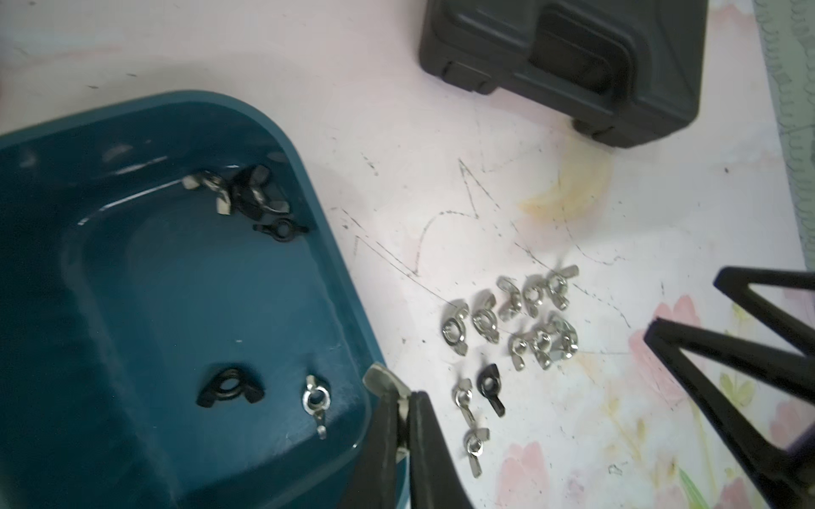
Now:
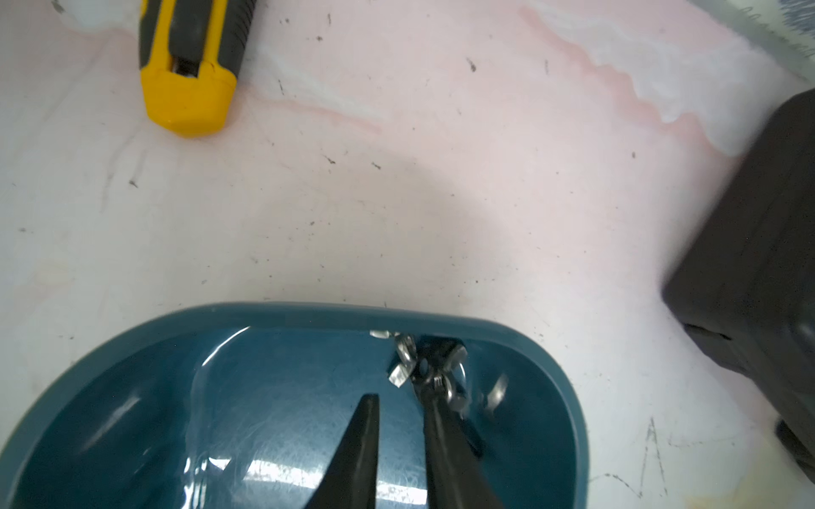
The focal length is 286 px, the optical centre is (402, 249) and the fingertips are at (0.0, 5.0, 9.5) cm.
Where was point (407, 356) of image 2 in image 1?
[220, 191]
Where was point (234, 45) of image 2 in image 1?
out of view
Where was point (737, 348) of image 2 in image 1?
[464, 66]
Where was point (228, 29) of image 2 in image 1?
out of view
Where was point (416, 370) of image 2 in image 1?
[234, 197]
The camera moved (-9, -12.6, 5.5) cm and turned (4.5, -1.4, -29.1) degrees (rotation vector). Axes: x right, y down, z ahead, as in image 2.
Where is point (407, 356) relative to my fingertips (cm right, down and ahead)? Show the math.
Match in image 1: (220, 191)
Lens distortion: small
Without the rotation = (220, 191) rotated by (-4.5, 1.4, 29.1) degrees = (277, 138)
Shift in y = 138 - 356 = -218 px
Pixels from centre = 138 - 249 = -111 px
Depth = (focal length * move down - pixels from centre * move ahead) / shift = (286 * (-12.6) - (-111) * 5.5) / (-218) = (-3603.6 - (-610.5)) / (-218) = -2993.1 / (-218) = 13.7 cm
Right of the camera: about 0.2 cm
Down from the camera: about 4.8 cm
Offset = (right, down, depth) - fingertips = (0.2, 4.8, 13.7) - (0.0, 5.0, 9.5) = (0.2, -0.2, 4.2) cm
Between the fingers? no
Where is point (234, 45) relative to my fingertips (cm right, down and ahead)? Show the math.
Match in image 1: out of view, so can't triangulate
Depth by eye: about 12.1 cm
Right of the camera: about -7.1 cm
Down from the camera: about -8.1 cm
Offset = (right, down, depth) - fingertips = (-7.1, -8.1, 12.1) - (0.0, 5.0, 9.5) = (-7.1, -13.1, 2.6) cm
Between the fingers? no
